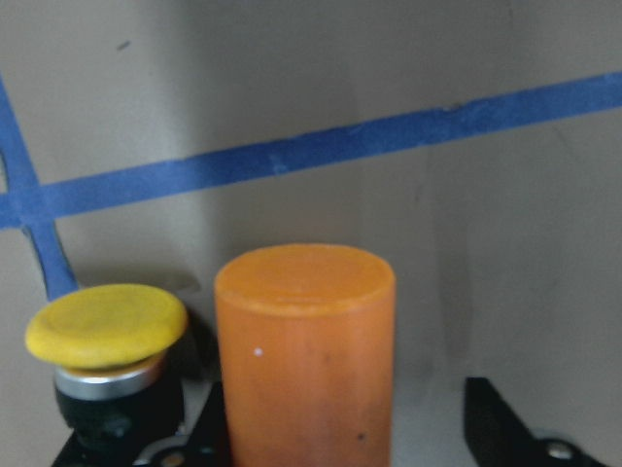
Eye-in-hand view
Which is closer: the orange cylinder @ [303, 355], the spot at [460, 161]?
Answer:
The orange cylinder @ [303, 355].
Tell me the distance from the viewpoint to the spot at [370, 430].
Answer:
About 0.111 meters.
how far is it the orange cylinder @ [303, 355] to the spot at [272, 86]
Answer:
About 0.073 meters.
